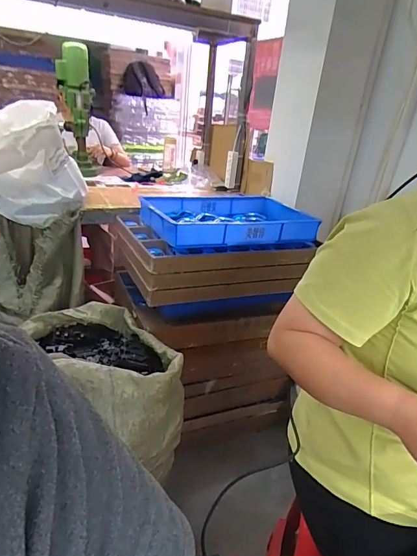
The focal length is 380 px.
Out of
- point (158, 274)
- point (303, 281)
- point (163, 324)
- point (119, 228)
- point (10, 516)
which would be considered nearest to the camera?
point (10, 516)

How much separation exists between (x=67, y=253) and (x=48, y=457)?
1.23 metres

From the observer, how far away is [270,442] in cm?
152.1

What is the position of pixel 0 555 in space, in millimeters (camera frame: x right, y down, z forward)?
(-86, 114, 155)

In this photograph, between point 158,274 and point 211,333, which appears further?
point 211,333

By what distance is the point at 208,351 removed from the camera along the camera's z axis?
129.0 centimetres

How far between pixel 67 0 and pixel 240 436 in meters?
1.60

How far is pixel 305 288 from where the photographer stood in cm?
63.5

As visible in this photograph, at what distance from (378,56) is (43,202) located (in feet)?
4.85

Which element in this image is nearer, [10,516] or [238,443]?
[10,516]

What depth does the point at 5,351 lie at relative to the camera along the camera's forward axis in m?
0.18

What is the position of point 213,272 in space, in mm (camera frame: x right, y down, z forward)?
(14, -17, 1147)

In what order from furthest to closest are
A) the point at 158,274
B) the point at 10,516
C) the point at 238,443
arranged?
the point at 238,443 > the point at 158,274 > the point at 10,516

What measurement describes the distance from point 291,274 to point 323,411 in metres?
0.63

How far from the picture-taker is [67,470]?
0.616 ft

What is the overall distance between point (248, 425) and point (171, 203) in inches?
36.86

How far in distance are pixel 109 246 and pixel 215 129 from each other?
826 mm

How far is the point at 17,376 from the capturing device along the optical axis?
174 mm

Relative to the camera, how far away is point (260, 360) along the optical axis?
1.40 m

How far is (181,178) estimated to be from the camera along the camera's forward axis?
6.029 feet

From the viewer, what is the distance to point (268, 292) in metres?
1.25

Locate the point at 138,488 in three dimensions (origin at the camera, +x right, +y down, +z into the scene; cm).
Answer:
(-4.6, 13.8, 24.6)
